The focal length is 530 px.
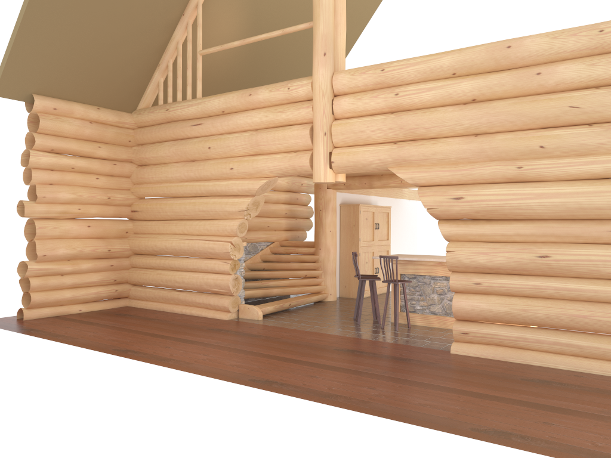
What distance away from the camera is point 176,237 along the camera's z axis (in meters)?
11.2

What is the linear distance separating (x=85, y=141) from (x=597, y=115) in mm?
9441

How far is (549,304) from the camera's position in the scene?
7.05 m

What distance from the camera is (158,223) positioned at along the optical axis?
11697 mm

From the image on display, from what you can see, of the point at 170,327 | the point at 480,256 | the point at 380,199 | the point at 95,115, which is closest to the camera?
the point at 480,256

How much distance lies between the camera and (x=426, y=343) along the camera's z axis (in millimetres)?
8369

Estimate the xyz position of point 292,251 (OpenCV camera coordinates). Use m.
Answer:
(-0.34, 0.56, 13.29)

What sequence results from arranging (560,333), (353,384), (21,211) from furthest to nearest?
(21,211)
(560,333)
(353,384)

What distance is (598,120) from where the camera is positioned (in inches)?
269

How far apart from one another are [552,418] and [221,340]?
5057 mm

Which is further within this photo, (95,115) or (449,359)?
(95,115)

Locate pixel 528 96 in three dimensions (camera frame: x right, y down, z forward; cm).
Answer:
(309, -183, 732)

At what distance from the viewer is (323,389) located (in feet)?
19.7

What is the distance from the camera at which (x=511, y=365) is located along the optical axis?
23.2 ft

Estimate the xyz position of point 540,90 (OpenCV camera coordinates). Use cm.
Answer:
(322, -189, 725)

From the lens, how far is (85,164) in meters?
11.0

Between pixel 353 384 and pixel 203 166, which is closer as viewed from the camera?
pixel 353 384

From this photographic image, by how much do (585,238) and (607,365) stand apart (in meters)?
1.62

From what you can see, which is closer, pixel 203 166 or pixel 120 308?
pixel 203 166

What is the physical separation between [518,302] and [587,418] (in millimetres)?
2332

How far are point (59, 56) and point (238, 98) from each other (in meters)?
3.49

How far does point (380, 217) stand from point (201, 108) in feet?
19.4

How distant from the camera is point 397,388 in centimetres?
602
